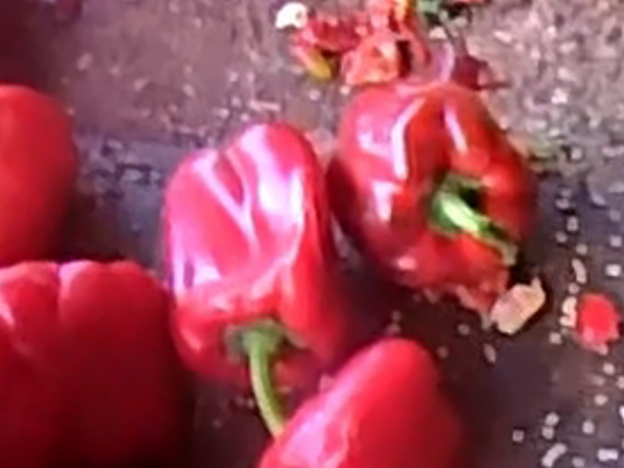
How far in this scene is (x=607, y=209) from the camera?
807mm

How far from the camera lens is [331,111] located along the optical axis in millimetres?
891

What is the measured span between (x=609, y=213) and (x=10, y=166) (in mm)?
288

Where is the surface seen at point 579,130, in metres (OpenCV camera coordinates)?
(0.141, -0.055, 0.856)

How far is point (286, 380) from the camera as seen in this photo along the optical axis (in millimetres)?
757

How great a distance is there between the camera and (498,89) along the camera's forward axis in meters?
0.876

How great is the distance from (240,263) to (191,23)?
0.254 metres

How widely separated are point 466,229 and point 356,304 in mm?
80

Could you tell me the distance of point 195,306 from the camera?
74.0 centimetres

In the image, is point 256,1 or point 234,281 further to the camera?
point 256,1

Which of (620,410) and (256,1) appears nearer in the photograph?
(620,410)

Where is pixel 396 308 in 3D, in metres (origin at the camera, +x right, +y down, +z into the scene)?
(0.041, 0.036, 0.785)

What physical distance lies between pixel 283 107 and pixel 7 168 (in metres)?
0.173

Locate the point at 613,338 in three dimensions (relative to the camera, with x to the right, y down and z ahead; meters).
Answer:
(0.140, 0.049, 0.757)

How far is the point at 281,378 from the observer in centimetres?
75.6

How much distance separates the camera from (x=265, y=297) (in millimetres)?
721

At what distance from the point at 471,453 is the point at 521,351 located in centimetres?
5.9

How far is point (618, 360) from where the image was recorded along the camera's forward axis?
2.463ft

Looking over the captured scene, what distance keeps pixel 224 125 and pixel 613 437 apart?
0.294m

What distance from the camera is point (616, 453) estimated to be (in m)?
0.726
